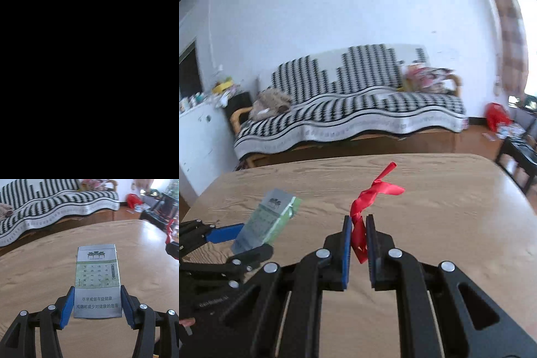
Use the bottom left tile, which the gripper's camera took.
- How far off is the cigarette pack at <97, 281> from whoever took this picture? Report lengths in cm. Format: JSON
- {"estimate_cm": 12.7}
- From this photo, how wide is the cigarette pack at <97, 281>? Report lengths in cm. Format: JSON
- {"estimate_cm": 5.8}
